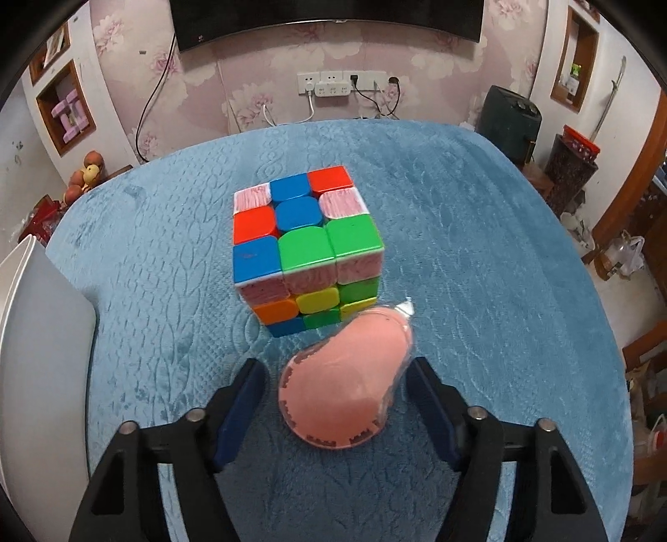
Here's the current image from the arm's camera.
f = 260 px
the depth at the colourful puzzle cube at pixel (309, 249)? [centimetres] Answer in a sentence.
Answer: That's 8.9 centimeters.
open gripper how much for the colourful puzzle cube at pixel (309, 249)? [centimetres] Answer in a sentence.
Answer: I'd estimate 5.4 centimeters.
